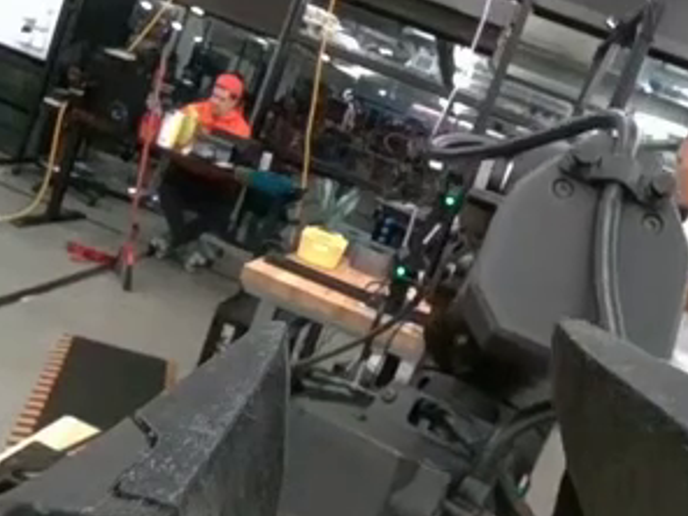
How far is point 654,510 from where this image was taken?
7.8 cm

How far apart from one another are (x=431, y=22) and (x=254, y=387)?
5140mm

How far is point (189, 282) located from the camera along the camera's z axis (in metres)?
4.553

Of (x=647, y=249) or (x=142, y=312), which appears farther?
(x=142, y=312)

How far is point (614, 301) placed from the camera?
9.11 inches

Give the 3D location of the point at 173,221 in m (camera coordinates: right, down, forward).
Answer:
(-1.125, -0.242, 4.962)

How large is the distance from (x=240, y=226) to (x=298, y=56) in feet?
3.949

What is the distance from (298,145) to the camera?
16.627 ft

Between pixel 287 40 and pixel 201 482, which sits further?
pixel 287 40

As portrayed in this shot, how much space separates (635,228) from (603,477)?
0.563 feet

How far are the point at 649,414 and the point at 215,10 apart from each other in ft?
17.354

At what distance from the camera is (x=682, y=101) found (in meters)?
5.006

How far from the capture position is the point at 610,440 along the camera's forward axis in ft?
0.285

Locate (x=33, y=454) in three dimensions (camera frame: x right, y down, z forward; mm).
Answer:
(-332, 209, 813)

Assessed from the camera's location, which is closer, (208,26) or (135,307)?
(135,307)

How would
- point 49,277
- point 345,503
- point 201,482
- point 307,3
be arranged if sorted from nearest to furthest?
1. point 201,482
2. point 345,503
3. point 49,277
4. point 307,3

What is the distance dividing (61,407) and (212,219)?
2481 millimetres

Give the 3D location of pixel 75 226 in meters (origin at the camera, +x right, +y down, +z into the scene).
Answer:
(-1.704, -0.204, 4.780)

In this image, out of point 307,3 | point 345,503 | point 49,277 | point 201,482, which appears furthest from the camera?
point 307,3

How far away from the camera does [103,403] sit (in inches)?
107.96

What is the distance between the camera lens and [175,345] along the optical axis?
3550 mm

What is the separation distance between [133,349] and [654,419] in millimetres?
3378

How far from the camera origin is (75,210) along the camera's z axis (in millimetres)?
4972
